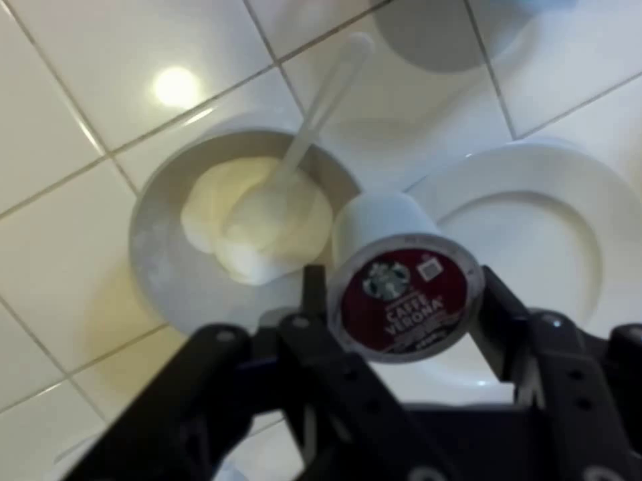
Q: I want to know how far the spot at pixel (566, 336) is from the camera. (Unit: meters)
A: 0.119 meters
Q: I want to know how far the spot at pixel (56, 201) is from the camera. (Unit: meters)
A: 0.292 meters
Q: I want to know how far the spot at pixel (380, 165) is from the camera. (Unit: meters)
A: 0.309 meters
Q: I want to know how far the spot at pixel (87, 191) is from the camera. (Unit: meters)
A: 0.292 meters
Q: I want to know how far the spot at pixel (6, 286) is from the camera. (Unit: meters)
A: 0.306 meters
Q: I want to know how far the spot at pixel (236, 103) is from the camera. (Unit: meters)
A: 0.285 meters
